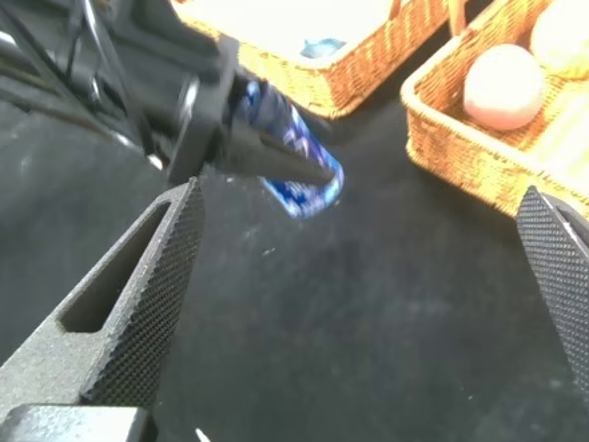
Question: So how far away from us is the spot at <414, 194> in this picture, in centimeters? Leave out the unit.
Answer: 36.6

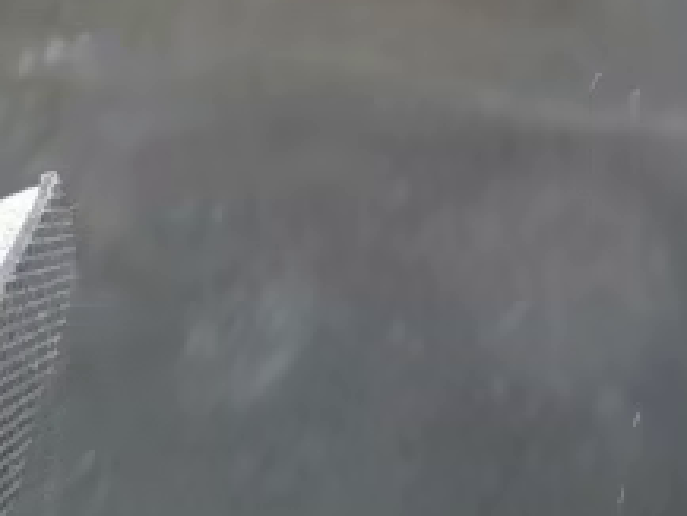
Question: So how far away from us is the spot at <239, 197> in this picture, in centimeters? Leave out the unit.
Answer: 35.8

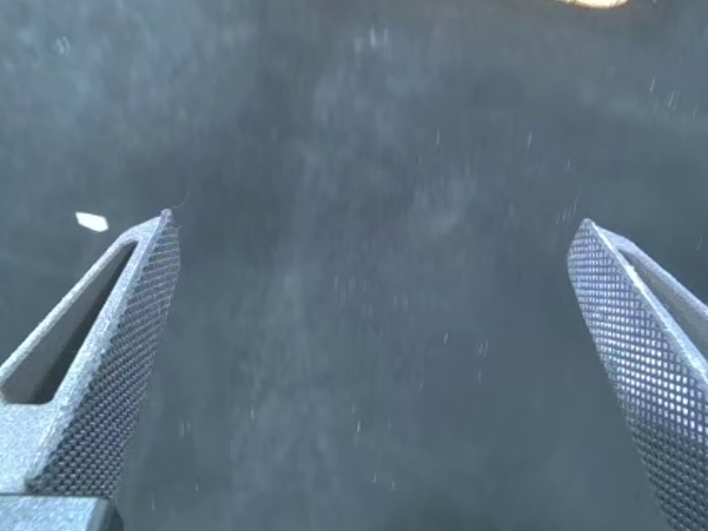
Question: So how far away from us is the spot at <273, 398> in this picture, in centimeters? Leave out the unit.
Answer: 34.9

